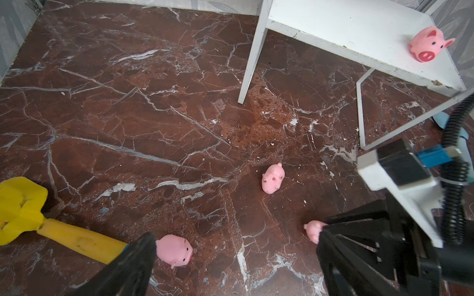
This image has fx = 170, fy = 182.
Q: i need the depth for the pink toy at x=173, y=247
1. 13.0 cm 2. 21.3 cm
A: 2.
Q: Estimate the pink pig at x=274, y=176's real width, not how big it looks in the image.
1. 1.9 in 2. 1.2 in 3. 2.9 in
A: 2.
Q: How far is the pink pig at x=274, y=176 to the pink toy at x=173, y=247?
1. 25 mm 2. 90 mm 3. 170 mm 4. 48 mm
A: 3.
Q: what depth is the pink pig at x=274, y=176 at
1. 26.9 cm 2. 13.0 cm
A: 1.
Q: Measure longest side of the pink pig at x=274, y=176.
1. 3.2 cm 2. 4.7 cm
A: 2.
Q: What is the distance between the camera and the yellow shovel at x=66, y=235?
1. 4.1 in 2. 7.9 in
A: 2.
